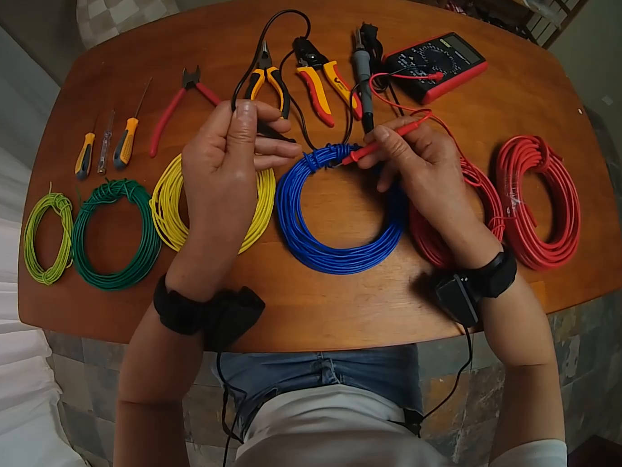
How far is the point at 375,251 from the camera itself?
0.276m

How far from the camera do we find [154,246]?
280mm

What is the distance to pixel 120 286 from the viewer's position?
26.7 centimetres

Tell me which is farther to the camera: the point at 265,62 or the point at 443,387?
the point at 443,387

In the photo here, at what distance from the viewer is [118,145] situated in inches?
11.37

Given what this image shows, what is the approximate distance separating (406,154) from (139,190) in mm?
292

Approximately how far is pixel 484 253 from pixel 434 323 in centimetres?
10.0

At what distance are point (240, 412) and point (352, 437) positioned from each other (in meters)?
0.249

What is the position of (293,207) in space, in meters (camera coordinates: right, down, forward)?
(-0.018, -0.027, 0.284)

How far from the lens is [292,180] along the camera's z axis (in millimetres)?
284

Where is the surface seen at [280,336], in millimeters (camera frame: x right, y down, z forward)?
(-31, 106, 271)

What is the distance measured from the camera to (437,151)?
0.216 m

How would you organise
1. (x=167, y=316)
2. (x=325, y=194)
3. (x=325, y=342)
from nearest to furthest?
(x=167, y=316), (x=325, y=342), (x=325, y=194)

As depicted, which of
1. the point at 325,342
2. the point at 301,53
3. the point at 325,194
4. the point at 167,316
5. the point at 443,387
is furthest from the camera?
the point at 443,387

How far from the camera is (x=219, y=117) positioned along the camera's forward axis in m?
0.180

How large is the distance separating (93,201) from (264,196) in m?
0.230

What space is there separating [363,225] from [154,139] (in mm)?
284

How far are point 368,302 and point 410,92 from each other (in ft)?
0.914

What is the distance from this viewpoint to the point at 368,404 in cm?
33.8

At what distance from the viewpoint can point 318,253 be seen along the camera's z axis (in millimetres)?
266

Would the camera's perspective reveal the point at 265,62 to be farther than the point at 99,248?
Yes

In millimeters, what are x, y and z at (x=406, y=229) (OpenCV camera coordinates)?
(104, -5, 290)
